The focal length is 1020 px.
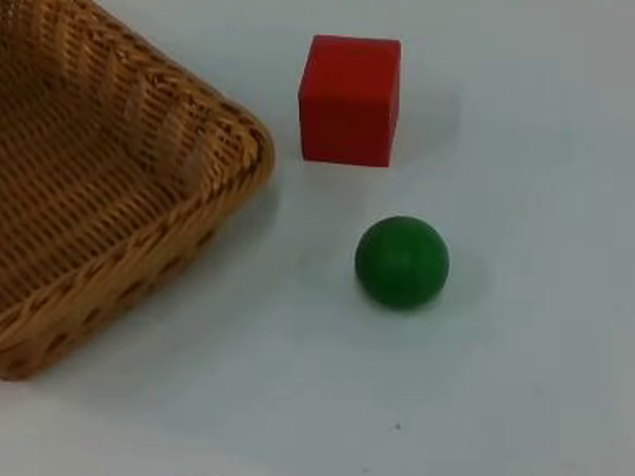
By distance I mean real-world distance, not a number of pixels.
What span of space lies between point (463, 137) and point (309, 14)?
145 millimetres

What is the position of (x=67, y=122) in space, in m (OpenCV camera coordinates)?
(-0.139, -0.065, 0.566)

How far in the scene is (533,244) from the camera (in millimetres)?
510

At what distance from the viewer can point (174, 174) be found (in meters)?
0.525

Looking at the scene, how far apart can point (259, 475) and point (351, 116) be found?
0.194 m

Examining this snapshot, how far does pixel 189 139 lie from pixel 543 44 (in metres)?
0.234

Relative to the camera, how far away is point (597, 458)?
0.427 metres

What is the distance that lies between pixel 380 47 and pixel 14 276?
0.221 m

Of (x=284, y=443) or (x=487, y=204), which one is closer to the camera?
(x=284, y=443)

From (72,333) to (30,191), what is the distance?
0.110 m

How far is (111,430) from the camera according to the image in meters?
0.442

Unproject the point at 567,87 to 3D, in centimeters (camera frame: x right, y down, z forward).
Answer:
(14.1, -8.5, 59.1)

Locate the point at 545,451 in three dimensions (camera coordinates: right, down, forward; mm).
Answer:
(95, 90, 430)

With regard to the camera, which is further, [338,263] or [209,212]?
[338,263]

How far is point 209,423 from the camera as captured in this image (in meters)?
0.443

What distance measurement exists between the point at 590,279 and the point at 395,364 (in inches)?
4.18

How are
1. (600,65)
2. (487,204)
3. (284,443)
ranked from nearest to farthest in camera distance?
(284,443)
(487,204)
(600,65)

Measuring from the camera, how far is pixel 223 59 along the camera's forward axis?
2.027 feet

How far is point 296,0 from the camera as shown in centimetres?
65.6

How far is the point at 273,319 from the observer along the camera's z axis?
1.580 ft

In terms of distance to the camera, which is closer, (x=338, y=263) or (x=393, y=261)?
(x=393, y=261)

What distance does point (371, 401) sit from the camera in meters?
0.448

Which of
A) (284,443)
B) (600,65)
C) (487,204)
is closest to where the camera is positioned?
(284,443)
